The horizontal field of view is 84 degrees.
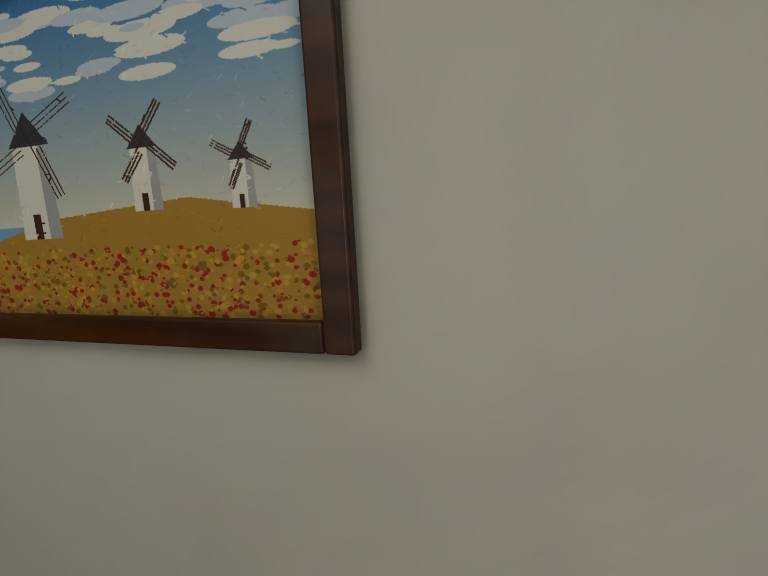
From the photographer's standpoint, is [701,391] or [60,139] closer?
[701,391]

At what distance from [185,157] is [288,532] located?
0.457m

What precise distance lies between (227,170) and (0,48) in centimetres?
34.6

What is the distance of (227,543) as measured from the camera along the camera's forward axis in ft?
1.836

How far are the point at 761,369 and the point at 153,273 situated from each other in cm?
60.6

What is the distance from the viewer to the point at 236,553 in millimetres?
558

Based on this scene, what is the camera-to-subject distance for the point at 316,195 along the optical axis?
1.364 ft

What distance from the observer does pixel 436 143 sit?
395mm

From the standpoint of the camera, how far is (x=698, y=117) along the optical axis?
333 mm

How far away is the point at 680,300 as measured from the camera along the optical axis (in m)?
0.358

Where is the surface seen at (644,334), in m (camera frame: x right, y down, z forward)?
(0.225, 0.040, 0.371)

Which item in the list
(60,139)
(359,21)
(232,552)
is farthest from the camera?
(232,552)

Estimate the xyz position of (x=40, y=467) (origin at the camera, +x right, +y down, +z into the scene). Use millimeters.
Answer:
(-520, 272, 648)

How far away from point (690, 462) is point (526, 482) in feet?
0.468

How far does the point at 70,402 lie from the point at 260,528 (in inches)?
12.84

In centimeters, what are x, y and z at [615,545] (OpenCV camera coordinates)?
(22.1, 24.6, 40.9)

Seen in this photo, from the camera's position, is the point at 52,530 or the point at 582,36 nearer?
the point at 582,36

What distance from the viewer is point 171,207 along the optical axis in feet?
1.580

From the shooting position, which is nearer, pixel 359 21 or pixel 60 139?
pixel 359 21

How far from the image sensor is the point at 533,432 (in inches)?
16.30

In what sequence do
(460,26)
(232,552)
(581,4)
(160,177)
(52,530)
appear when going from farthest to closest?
(52,530)
(232,552)
(160,177)
(460,26)
(581,4)

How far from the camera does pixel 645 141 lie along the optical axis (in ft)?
1.136

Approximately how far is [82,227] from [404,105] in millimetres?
421
